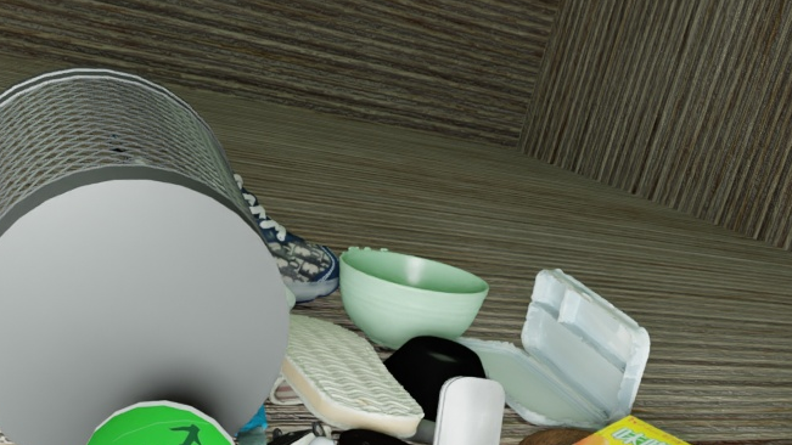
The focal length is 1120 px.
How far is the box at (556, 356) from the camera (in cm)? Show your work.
Edge pixels: (531, 295), (630, 413)
Real size: about 14.6 cm
Size in pixels = sqrt((630 - 531)^2 + (413 - 295)^2) = 154 px
Distance = focal length * real size / size in pixels = 1120 * 14.6 / 154 = 106.2 cm
